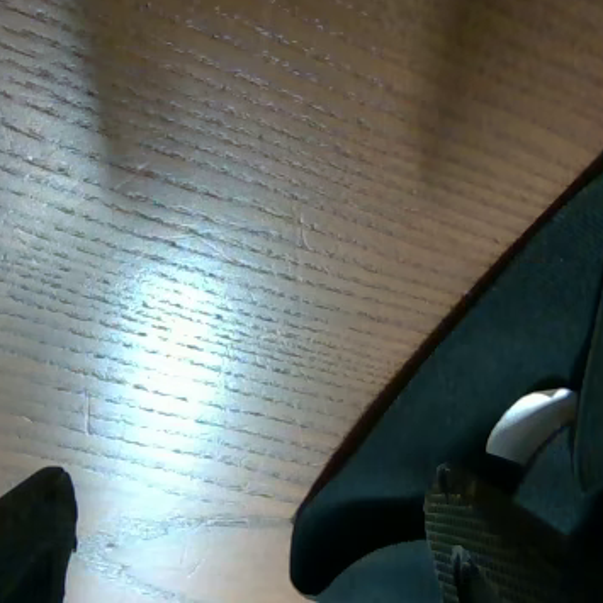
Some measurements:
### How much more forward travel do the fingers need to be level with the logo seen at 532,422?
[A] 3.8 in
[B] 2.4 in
B

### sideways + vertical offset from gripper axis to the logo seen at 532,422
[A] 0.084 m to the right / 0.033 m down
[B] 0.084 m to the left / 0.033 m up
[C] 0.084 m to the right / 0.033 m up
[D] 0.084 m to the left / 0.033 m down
A

